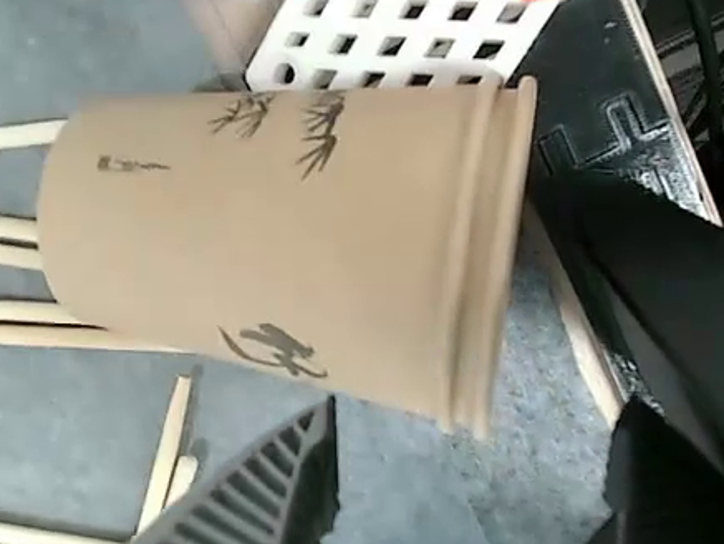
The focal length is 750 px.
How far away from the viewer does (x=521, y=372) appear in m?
0.21

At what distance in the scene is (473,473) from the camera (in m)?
0.22

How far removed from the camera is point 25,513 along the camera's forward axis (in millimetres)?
237

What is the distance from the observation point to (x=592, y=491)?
8.38 inches

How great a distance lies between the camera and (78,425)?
22.6 cm

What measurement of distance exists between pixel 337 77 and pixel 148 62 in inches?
1.99

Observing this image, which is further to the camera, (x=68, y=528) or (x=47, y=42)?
(x=68, y=528)

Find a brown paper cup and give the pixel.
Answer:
[267,264]

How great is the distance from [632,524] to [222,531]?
0.05 metres

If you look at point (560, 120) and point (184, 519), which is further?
point (560, 120)

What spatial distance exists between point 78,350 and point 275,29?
0.11m

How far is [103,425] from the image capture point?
0.739ft

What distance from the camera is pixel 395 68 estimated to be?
0.19 m

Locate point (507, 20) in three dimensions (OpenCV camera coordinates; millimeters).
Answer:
(36, -62, 186)

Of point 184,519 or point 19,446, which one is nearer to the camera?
point 184,519

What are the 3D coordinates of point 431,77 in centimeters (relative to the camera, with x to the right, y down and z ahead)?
(1.8, -4.9, 19.0)

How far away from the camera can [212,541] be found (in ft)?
0.31

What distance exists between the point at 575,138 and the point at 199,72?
0.330ft
